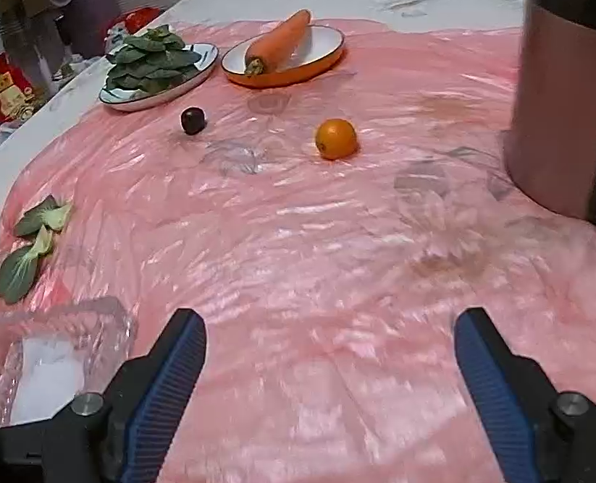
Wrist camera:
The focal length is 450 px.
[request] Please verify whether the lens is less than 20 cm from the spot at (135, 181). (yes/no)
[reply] No
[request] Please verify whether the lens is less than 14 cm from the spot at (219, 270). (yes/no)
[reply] No
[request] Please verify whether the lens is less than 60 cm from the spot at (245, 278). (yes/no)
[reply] Yes
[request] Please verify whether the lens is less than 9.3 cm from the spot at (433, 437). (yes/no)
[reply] No
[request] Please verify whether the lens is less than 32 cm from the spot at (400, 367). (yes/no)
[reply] Yes
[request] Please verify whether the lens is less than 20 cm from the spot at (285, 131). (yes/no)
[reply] No
